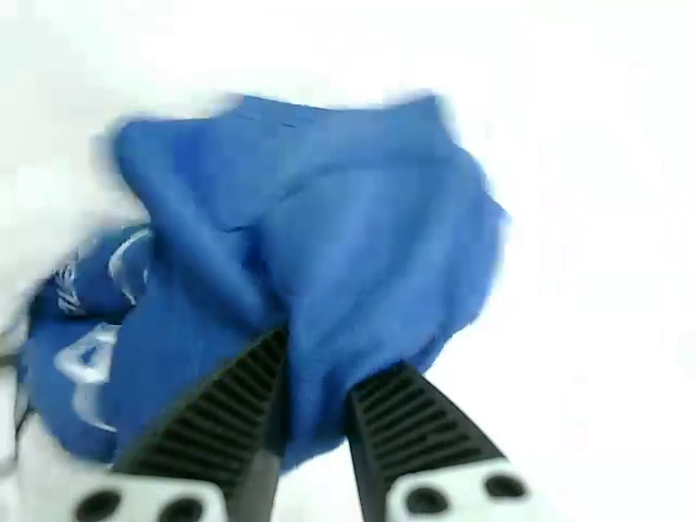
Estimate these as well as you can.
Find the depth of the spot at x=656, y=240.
Depth: 0.256 meters.
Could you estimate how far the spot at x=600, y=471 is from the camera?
Its depth is about 0.268 meters.
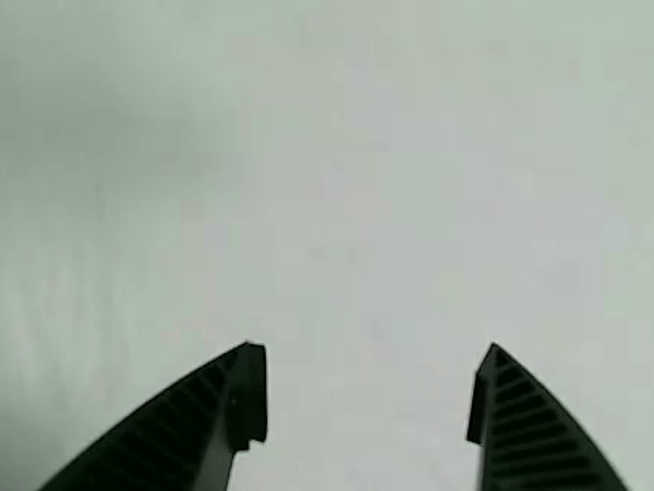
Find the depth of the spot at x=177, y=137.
Depth: 0.203 meters.
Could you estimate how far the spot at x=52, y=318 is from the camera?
Its depth is about 0.209 meters.
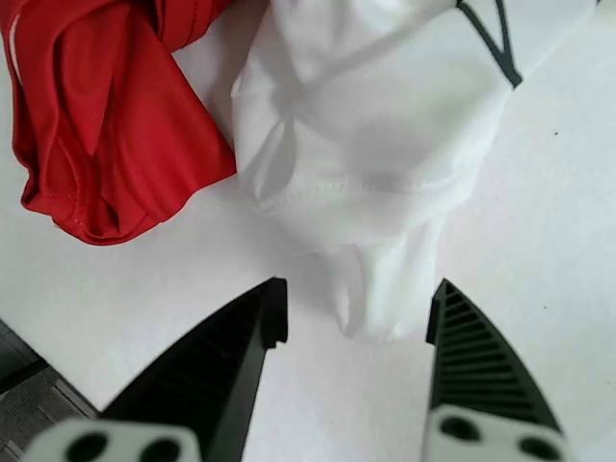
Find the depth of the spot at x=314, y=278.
Depth: 0.197 meters.
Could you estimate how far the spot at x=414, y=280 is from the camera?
Its depth is about 0.158 meters.
